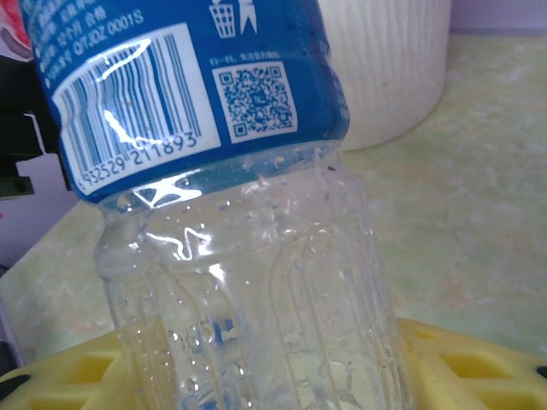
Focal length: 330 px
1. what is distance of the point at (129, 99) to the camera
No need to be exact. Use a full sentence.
Measured from the camera, the point at (129, 99) is 3 inches away.
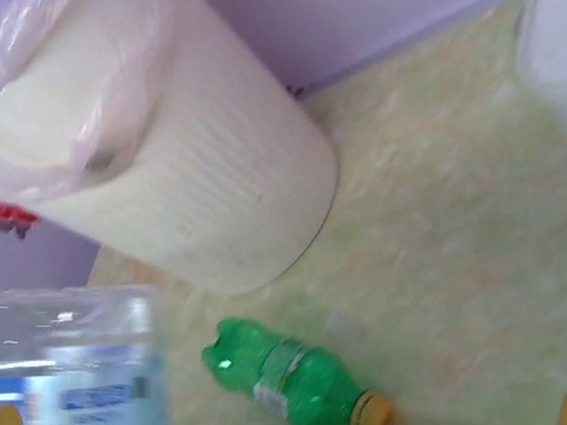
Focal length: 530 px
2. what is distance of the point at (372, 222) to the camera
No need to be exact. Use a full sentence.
Measured from the camera, the point at (372, 222) is 19 inches away.
